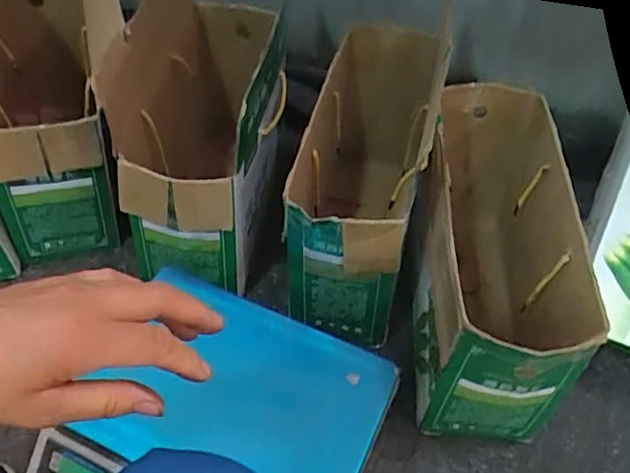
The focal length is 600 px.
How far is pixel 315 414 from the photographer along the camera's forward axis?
663 millimetres

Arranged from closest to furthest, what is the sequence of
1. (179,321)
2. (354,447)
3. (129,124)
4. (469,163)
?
(179,321) < (354,447) < (129,124) < (469,163)

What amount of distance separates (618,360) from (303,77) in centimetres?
65.4

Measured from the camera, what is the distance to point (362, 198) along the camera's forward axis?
1.127m

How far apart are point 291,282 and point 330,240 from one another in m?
0.123

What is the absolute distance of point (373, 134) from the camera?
101.0cm

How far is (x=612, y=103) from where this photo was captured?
86.6 cm

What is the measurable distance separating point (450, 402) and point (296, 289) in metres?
0.225

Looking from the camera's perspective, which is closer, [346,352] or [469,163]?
[346,352]

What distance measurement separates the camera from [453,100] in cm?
76.4

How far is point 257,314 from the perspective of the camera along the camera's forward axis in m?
0.730

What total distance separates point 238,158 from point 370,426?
318 millimetres

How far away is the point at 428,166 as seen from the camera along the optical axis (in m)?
0.705

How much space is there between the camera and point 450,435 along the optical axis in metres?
0.737

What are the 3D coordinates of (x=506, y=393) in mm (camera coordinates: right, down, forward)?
(193, 159, 606)

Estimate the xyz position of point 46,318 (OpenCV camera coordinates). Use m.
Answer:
(-0.121, 0.037, 0.269)

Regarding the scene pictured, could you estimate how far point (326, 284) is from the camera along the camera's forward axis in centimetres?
71.4

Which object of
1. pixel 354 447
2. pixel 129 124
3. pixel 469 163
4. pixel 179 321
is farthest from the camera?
pixel 469 163

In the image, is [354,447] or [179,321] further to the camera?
[354,447]

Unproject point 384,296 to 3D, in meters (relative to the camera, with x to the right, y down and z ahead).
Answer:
(0.084, 0.072, 0.721)

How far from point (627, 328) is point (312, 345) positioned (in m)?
0.371

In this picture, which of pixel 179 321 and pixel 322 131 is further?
pixel 322 131

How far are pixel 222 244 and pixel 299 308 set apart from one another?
13.2cm
